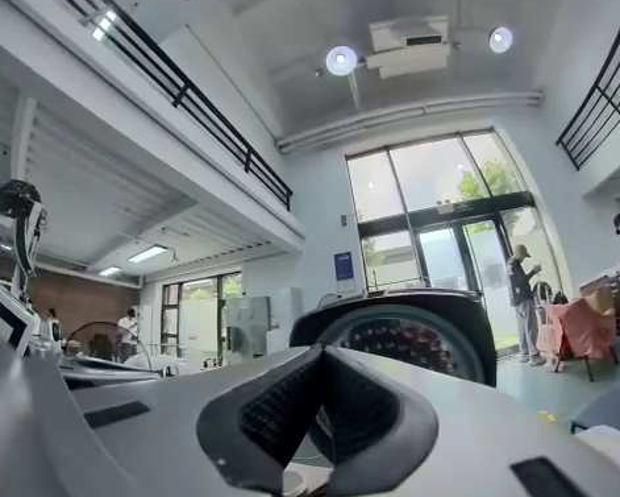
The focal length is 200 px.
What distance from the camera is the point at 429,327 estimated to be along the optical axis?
19.6 centimetres

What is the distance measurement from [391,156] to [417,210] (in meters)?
1.41

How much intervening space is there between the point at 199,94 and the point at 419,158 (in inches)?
155.74

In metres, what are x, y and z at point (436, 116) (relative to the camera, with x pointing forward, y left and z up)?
(3.291, -2.619, 2.816)

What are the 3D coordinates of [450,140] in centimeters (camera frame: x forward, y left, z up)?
(341.4, -300.9, 237.2)

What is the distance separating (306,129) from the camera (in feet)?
14.04

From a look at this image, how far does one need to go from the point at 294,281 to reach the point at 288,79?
416.2 cm

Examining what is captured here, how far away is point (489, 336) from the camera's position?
0.16m

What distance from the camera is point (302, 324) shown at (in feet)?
0.87

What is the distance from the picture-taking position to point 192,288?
486.2 cm

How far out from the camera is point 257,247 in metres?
3.94

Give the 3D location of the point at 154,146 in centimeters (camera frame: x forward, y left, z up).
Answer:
(124.9, 121.3, 78.1)

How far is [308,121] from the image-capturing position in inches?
171.25

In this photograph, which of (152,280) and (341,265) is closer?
(341,265)

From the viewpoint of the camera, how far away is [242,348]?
3.02 meters

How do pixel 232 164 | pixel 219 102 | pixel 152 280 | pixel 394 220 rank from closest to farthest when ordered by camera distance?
pixel 232 164, pixel 219 102, pixel 394 220, pixel 152 280

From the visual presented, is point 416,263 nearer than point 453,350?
No

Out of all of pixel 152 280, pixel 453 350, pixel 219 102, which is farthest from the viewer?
pixel 152 280

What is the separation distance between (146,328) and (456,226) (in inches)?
305.59

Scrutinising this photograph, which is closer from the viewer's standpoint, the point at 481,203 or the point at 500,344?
the point at 500,344

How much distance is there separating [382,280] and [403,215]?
4.058 ft

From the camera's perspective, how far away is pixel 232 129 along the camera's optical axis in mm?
2480

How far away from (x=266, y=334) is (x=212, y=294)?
90.42 inches
